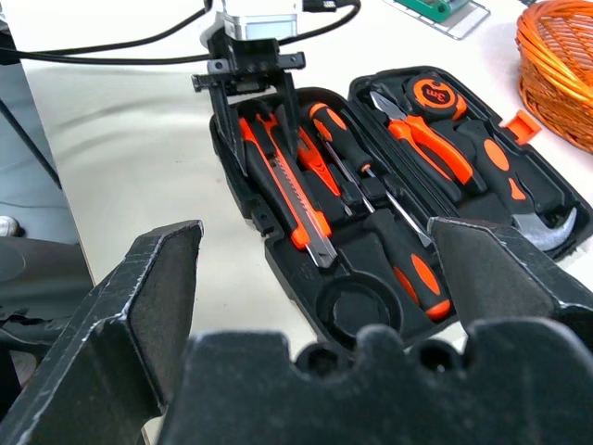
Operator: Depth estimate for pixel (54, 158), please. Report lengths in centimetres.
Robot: 30.0 cm
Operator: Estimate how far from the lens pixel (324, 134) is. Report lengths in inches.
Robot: 13.4 in
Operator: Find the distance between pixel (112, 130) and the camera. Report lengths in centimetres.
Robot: 32.7 cm
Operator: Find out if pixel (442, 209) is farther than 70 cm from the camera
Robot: no
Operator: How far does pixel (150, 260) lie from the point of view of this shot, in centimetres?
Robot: 6.7 cm
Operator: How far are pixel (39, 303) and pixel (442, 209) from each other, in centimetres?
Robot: 43.4 cm
